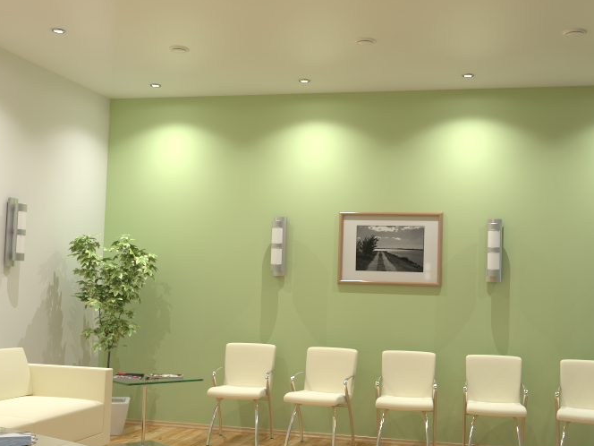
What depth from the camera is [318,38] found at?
242 inches

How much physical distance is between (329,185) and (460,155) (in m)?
1.29

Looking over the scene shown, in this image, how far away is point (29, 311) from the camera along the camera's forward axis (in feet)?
23.5

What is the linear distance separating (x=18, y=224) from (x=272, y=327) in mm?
2532

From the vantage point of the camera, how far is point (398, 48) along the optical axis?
20.7ft

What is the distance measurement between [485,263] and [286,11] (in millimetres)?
3103

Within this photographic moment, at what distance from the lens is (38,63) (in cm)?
719

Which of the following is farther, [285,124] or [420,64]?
[285,124]

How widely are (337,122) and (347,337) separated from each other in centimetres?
209

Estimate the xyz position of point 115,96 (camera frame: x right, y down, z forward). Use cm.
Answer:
(-187, -131, 835)

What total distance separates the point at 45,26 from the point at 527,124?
4228 mm

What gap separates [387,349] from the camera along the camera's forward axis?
745 cm

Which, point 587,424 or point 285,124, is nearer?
point 587,424

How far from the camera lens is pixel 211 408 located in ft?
25.9

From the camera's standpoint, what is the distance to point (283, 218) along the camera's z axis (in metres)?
7.81

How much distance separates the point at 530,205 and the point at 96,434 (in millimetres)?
4233

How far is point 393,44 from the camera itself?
618 cm

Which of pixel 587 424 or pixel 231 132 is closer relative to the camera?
pixel 587 424

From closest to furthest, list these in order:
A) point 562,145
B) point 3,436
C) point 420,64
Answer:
1. point 3,436
2. point 420,64
3. point 562,145

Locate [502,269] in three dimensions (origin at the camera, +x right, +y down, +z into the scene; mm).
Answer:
(1890, 424, 7218)

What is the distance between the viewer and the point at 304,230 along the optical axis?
7.77 m

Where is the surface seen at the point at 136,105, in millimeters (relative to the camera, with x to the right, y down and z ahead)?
(-1670, -1226, 8389)

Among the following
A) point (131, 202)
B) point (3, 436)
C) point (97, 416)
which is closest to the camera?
point (3, 436)
